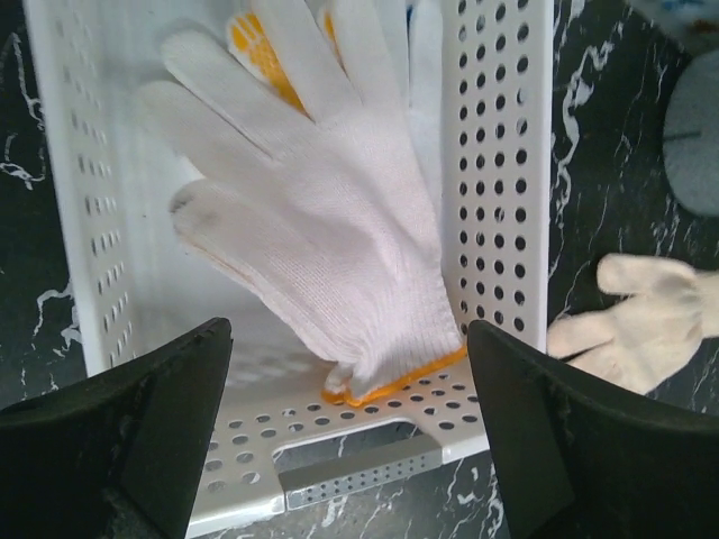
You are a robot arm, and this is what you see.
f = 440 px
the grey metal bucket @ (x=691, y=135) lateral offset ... Right by 0.262 m
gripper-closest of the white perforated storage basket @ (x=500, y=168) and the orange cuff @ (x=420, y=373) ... The orange cuff
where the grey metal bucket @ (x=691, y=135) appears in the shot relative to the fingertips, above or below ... Above
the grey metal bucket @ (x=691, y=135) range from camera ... 0.336 m
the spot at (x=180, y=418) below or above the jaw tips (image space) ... Below
